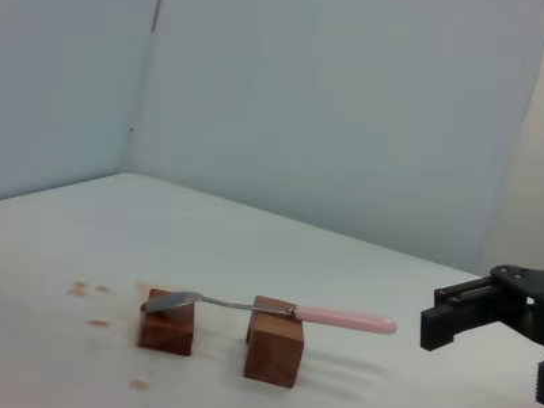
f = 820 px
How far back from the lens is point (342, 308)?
~0.638 meters
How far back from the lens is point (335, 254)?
~0.790 meters
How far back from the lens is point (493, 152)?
~0.853 meters
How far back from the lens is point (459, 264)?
~0.870 meters
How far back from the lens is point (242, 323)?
~0.553 meters
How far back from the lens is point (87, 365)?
~0.440 meters
